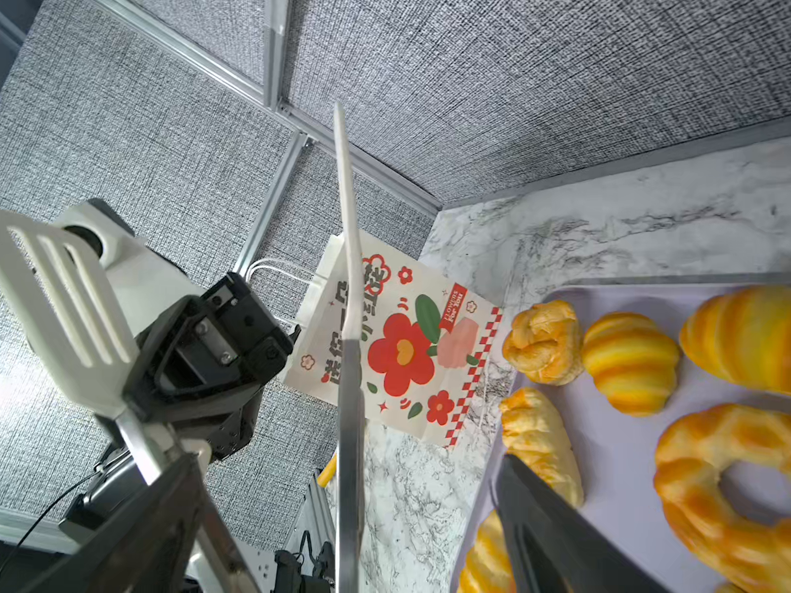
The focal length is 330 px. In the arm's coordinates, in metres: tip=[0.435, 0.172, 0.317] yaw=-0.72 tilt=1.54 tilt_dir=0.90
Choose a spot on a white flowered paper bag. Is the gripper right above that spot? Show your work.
White flowered paper bag: at (403, 349)
Going straight down, the gripper lands: right of the picture
Offset right in the picture ≈ -0.142 m
Offset up in the picture ≈ 0.300 m
Picture right, in the arm's axes = (cos(yaw), sin(yaw)) = (cos(-0.72), sin(-0.72)) = (0.752, -0.659)
Picture up, in the arm's axes = (-sin(yaw), cos(yaw)) = (0.659, 0.752)
Move = offset right × picture right + offset up × picture up = -0.142 × (0.752, -0.659) + 0.300 × (0.659, 0.752) = (0.091, 0.319) m
Target = tip + move = (0.435, 0.172) + (0.091, 0.319) = (0.526, 0.491) m
Distance to move = √(0.091² + 0.319²) = 0.332 m
Lined up (within 0.02 m)? 0.332 ≥ 0.02, so no
